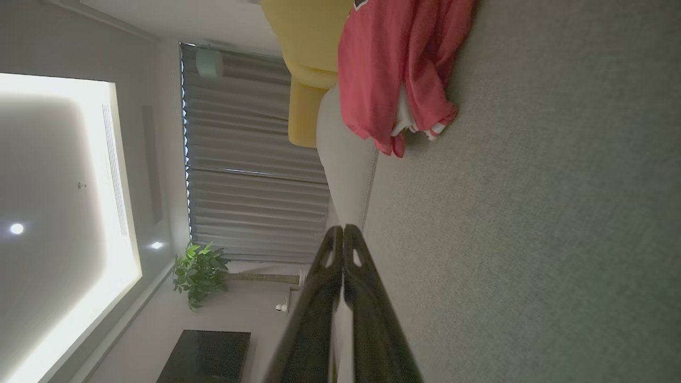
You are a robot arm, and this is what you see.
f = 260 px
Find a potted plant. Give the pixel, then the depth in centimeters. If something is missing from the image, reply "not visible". x=199, y=274, 335 cm
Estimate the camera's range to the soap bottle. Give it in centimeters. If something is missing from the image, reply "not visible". not visible
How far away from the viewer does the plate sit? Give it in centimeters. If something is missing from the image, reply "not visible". not visible
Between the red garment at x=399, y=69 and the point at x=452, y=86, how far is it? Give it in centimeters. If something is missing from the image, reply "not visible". ~5 cm
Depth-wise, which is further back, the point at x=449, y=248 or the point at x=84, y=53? the point at x=84, y=53
